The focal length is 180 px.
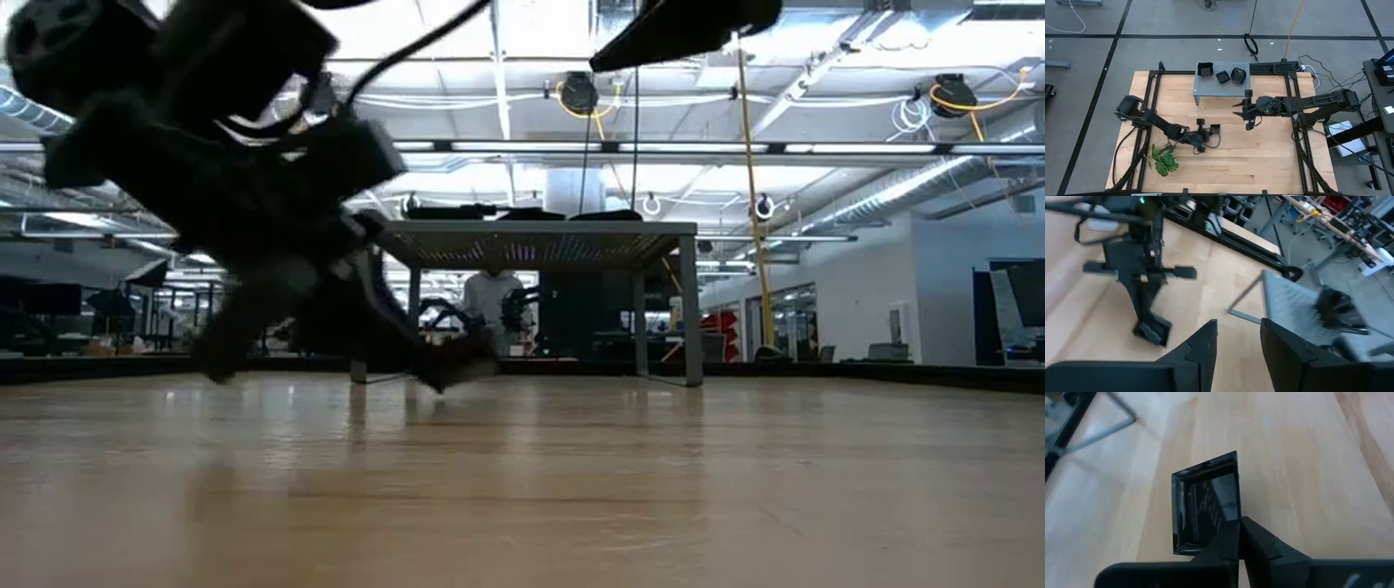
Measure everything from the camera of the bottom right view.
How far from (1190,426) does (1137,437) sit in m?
0.098

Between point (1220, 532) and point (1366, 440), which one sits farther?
point (1366, 440)

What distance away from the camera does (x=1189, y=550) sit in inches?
4.64

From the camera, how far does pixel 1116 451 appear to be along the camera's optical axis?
270 millimetres

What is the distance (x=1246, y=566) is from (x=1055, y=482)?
390mm

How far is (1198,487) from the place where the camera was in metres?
0.130

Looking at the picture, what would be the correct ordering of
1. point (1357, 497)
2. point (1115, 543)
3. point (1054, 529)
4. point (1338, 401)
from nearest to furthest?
point (1357, 497), point (1338, 401), point (1115, 543), point (1054, 529)

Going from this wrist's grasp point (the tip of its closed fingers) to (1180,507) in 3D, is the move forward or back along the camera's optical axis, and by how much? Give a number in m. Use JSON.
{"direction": "forward", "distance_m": 0.020}

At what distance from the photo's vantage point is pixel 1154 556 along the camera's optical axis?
5.92 inches

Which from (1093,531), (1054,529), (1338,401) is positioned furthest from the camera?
(1054,529)

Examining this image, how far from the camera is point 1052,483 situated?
12.59 inches

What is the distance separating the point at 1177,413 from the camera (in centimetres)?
24.4

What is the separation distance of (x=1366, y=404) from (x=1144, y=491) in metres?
0.215

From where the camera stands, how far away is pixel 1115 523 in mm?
192

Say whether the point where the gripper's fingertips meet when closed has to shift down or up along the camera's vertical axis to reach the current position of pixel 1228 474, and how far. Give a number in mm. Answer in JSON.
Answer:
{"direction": "up", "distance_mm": 31}

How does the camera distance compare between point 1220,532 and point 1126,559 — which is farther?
point 1126,559

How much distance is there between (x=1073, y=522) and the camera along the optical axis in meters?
0.231

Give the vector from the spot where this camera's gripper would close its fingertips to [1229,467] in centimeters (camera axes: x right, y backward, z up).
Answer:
(-0.5, -0.6, 3.5)

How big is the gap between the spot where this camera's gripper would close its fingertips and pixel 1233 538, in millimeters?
34

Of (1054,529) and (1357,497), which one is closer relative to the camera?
(1357,497)

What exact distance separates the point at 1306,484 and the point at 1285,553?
7.8 centimetres

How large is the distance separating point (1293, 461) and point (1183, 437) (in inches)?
5.27

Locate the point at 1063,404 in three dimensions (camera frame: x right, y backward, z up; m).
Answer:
(-0.375, -0.416, 0.209)

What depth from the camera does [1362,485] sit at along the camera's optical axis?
0.108 m

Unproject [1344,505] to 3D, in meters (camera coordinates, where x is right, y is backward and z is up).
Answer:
(0.076, -0.107, -0.008)

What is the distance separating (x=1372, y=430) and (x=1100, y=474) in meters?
0.314

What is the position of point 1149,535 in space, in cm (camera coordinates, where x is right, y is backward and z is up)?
(-6.6, -16.3, -4.1)
